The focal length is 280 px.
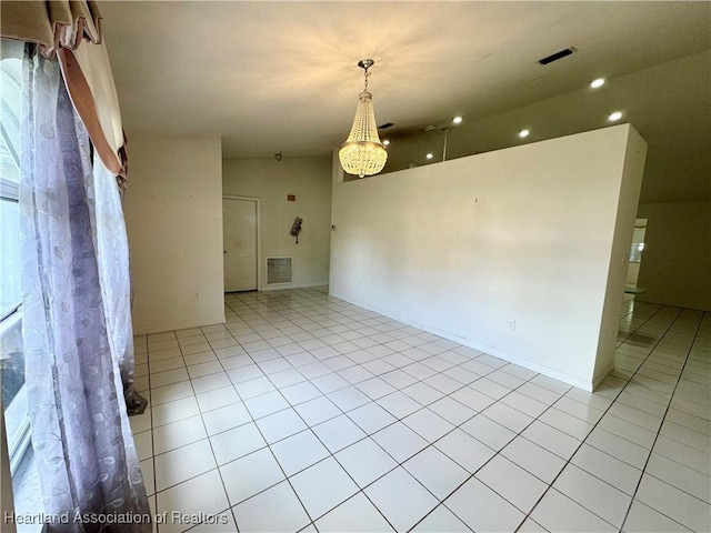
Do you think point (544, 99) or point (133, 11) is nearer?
point (133, 11)

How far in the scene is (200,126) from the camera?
133 inches

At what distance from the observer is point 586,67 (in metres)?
2.52

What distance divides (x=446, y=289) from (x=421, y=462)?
2395 millimetres

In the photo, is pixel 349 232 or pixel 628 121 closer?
pixel 628 121

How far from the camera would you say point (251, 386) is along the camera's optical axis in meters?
2.50

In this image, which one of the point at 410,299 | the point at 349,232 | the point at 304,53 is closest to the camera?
the point at 304,53

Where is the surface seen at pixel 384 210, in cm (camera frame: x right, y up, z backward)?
(49, 94, -465)

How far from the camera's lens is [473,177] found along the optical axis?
3.42 m

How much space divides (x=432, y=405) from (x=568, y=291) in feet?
5.75

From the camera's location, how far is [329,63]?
7.48 feet

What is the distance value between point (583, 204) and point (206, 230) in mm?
4504

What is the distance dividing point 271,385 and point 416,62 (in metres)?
3.10

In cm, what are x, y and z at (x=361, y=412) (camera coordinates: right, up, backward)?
(5, -115, -219)

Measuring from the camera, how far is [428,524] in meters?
1.36

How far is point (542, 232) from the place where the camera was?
2.86 meters

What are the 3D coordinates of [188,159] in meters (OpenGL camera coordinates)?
(-2.27, 1.46, -3.77)

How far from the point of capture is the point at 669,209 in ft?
20.5

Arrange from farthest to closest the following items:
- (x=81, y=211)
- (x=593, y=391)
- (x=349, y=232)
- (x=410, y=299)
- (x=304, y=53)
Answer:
1. (x=349, y=232)
2. (x=410, y=299)
3. (x=593, y=391)
4. (x=304, y=53)
5. (x=81, y=211)

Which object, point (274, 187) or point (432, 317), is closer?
point (432, 317)

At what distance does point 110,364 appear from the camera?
116cm

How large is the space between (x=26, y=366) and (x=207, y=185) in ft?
11.4

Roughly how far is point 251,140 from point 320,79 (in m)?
2.25
